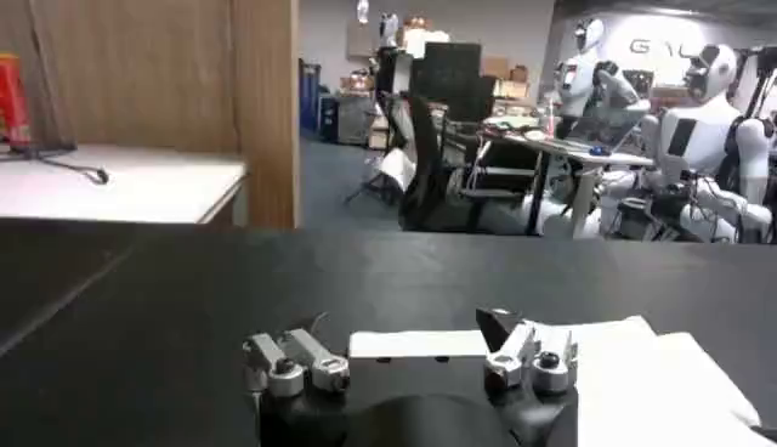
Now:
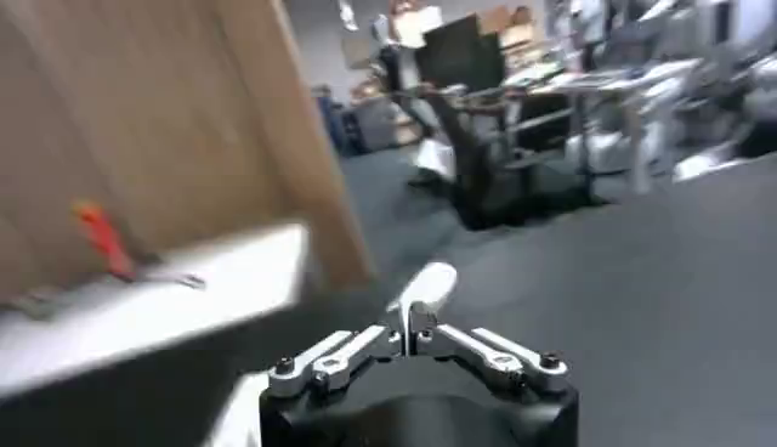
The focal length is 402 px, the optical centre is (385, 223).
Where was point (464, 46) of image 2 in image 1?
[461, 74]
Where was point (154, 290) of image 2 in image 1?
[47, 173]
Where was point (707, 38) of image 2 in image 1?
[667, 146]
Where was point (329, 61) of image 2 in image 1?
[330, 45]
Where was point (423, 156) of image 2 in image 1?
[387, 162]
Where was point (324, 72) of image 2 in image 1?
[323, 53]
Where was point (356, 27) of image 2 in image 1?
[366, 20]
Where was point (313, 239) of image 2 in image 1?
[250, 189]
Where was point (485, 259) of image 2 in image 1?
[415, 244]
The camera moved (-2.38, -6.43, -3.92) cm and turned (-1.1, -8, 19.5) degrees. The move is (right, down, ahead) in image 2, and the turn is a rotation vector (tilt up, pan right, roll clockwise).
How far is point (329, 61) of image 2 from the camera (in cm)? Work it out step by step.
Same point in image 1: (330, 45)
Lens distortion: small
Corrected for the turn = (330, 45) rotated by (1.1, 8, -19.5) degrees = (328, 58)
Shift in y = 58 - 61 = -3 px, too small to triangulate
Depth ≈ 594.9 cm
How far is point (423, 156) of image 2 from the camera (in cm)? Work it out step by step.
Same point in image 1: (387, 162)
Lens distortion: small
Corrected for the turn = (387, 162) rotated by (1.1, 8, -19.5) degrees = (420, 147)
Shift in y = 147 - 156 = -9 px, too small to triangulate
Depth ≈ 349.6 cm
